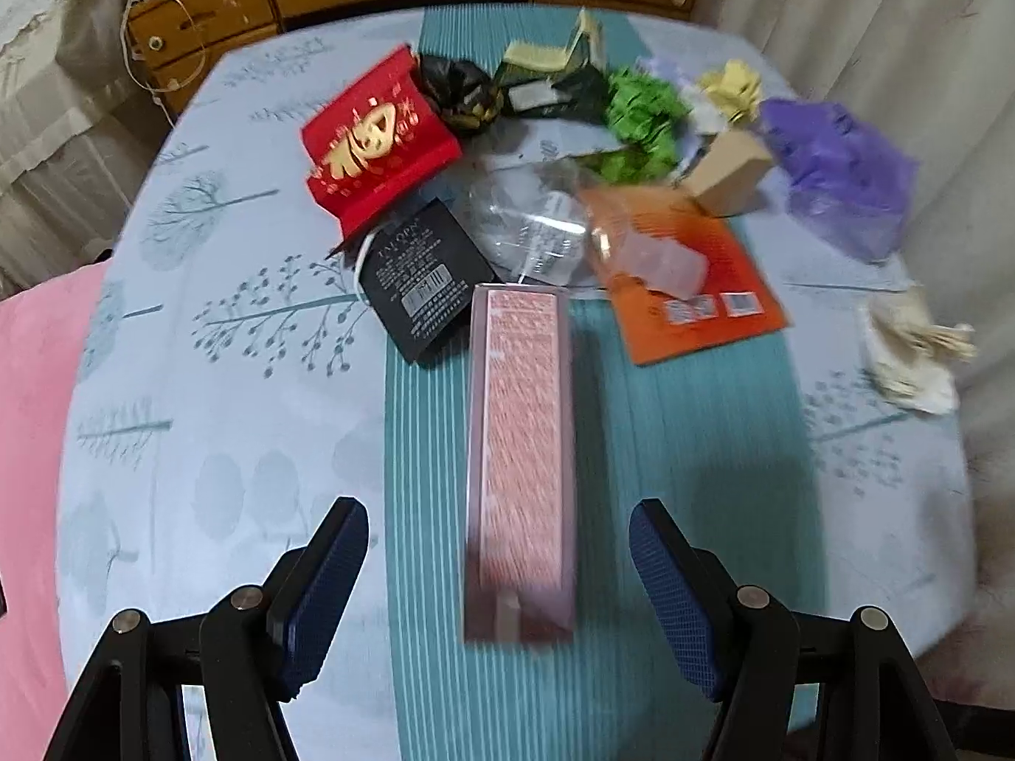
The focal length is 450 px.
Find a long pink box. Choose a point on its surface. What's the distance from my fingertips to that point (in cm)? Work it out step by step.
Where the fingertips would meet: at (491, 510), depth ~ 13.1 cm
Long pink box: at (523, 457), depth ~ 15.6 cm
Ahead = object depth - fingertip depth = 15.6 - 13.1 = 2.5 cm
Right of the fingertips ~ 1.1 cm
Down from the fingertips ~ -1.2 cm
Straight-line distance = sqrt(ahead**2 + right**2 + down**2) = sqrt(2.5**2 + 1.1**2 + (-1.2)**2) = 3.0 cm
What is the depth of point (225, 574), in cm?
18.5
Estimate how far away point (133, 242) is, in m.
0.26
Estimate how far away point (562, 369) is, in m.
0.17
